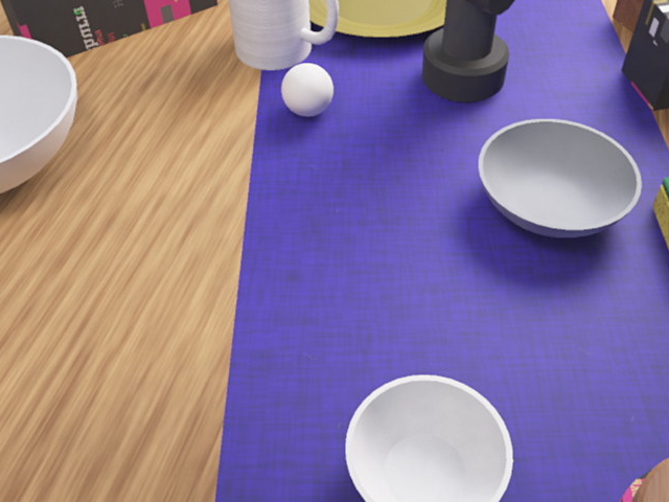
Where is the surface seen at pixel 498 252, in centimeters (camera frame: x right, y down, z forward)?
(11.7, 0.1, 51.4)

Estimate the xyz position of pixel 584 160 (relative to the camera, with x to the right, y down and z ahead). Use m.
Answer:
(0.194, -0.070, 0.555)

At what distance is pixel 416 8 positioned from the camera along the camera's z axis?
2.352 ft

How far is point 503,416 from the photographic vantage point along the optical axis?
16.95 inches

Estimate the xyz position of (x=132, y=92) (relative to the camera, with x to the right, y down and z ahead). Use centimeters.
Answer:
(-17.7, -13.9, 64.3)

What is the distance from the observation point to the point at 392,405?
415 millimetres

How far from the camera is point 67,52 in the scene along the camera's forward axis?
67.5cm

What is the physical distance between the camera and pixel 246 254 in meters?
0.518

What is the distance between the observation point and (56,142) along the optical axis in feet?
1.765

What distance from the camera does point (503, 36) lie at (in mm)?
691

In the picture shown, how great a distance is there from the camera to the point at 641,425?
42.4 centimetres

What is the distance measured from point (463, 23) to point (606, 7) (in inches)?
9.00

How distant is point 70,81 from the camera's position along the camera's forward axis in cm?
56.9

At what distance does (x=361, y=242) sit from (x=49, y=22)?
354 mm

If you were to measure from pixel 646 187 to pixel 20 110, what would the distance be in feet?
1.674
